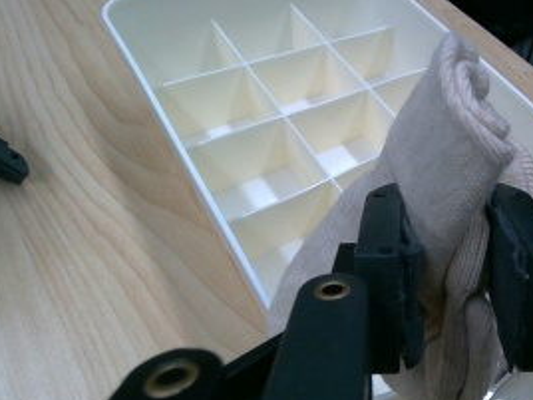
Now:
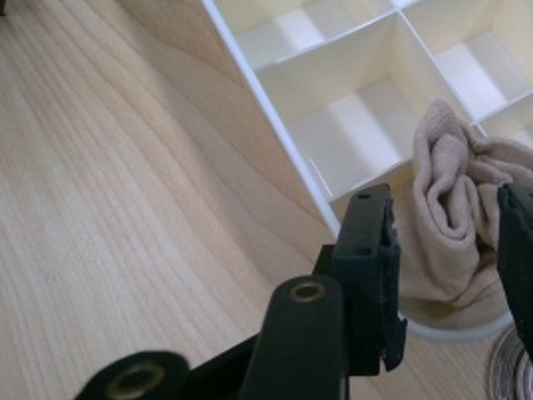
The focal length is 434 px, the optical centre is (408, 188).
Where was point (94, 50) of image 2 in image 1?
[92, 210]
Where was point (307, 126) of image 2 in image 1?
[262, 262]
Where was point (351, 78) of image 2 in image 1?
[297, 225]
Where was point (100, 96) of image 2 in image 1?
[92, 245]
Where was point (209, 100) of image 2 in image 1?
[183, 245]
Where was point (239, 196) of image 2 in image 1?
[203, 321]
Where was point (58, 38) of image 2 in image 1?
[63, 202]
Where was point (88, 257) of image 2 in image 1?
[62, 381]
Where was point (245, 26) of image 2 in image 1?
[217, 189]
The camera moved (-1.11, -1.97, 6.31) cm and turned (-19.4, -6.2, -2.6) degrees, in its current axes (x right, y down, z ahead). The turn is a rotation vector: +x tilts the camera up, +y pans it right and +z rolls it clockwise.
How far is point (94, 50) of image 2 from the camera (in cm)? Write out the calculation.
In image 1: (92, 210)
Lens distortion: small
Without the rotation = (92, 210) rotated by (19.4, 6.2, 2.6) degrees = (150, 50)
Disparity in x = 150 - 94 = 56 px
Pixels from centre = 150 - 408 = -258 px
Depth = (focal length × move right - pixels from centre × move ahead) / disparity = (434 × (-1.11) - (-258) × 6.31) / 56 = (-481.74 - (-1627.98)) / 56 = 1146.24 / 56 = 20.5 cm
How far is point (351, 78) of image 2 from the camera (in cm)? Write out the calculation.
In image 1: (297, 225)
Lens distortion: small
Without the rotation = (297, 225) rotated by (19.4, 6.2, 2.6) degrees = (345, 72)
Disparity in x = 345 - 351 = -6 px, too small to triangulate
Depth ≈ 20.0 cm
